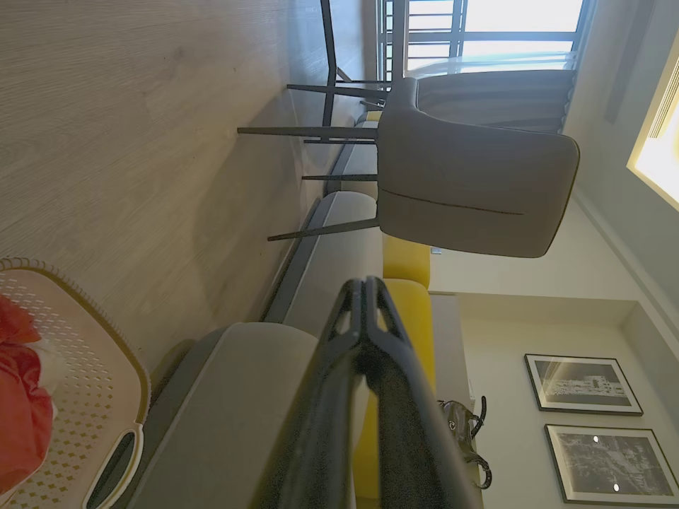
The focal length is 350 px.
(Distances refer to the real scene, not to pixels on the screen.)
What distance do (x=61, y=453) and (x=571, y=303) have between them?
2.993 meters

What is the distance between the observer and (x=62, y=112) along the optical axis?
20.54 inches

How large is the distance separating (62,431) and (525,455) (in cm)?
232.8

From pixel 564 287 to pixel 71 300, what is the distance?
3015 millimetres

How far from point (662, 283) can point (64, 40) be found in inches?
139.83

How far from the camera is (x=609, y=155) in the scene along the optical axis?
3.076 m

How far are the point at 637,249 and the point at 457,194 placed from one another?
2855mm

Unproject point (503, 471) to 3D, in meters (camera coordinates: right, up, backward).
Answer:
(0.952, -1.263, -1.934)

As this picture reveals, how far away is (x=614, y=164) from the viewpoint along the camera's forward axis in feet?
9.837

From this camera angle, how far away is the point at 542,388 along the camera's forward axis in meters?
2.279

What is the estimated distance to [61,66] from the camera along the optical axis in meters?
0.514

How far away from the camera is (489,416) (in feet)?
7.167

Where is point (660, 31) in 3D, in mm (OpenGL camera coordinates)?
(2517, 1757, -2321)

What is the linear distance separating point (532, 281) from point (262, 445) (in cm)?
267.8

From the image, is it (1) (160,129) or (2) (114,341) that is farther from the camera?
(1) (160,129)

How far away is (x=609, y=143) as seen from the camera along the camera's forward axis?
10.082ft

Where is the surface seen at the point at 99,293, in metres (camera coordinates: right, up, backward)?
(-0.395, -0.064, -0.601)

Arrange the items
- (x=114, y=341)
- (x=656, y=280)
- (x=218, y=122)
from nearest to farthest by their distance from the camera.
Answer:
(x=114, y=341)
(x=218, y=122)
(x=656, y=280)

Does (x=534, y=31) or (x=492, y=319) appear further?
(x=534, y=31)

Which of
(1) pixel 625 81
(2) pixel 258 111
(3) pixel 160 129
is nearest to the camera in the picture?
(3) pixel 160 129

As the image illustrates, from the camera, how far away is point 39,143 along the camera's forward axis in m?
0.493

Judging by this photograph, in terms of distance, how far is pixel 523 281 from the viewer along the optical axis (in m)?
2.664
